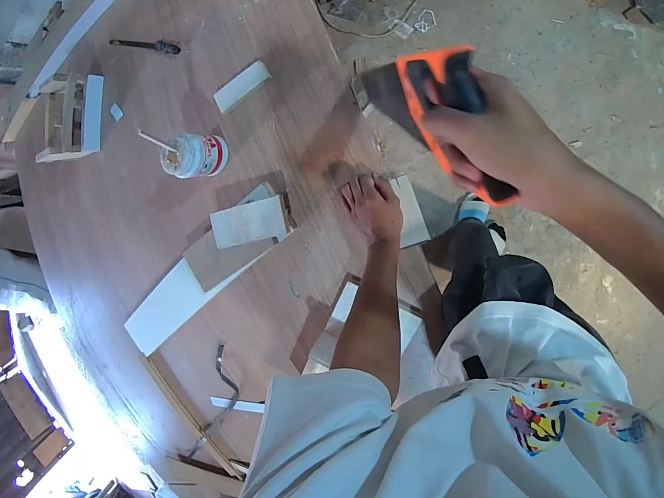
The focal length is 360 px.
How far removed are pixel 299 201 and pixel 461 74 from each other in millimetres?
477

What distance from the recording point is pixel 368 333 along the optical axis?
1.348 feet

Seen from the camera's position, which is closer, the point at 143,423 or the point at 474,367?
the point at 474,367

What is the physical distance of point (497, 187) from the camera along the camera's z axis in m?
0.227

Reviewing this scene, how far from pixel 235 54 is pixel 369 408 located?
2.237ft

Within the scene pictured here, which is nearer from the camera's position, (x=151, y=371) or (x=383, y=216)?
(x=383, y=216)

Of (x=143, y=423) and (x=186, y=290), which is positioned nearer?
(x=186, y=290)

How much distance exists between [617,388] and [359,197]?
50.6 cm

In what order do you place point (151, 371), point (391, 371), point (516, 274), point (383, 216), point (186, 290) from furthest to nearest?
point (151, 371)
point (186, 290)
point (383, 216)
point (516, 274)
point (391, 371)

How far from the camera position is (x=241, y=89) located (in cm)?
63.1

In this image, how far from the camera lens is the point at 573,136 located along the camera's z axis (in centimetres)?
112.3

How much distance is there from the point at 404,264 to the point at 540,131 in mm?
468

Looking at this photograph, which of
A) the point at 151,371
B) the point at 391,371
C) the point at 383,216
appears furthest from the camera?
the point at 151,371

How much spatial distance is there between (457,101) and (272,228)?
1.557 feet

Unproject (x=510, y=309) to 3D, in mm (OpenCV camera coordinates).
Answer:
(249, 86, 460)

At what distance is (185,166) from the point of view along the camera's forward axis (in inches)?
23.09

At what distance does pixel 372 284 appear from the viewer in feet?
1.617

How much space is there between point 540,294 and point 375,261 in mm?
257

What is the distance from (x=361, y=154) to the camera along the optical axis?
62.0cm

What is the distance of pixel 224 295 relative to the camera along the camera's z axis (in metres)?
0.762

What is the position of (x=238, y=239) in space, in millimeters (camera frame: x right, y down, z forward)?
(-177, -18, 666)

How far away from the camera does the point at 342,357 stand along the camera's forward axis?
1.264 ft

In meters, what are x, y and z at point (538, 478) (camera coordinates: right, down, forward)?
(0.121, 0.149, 0.167)
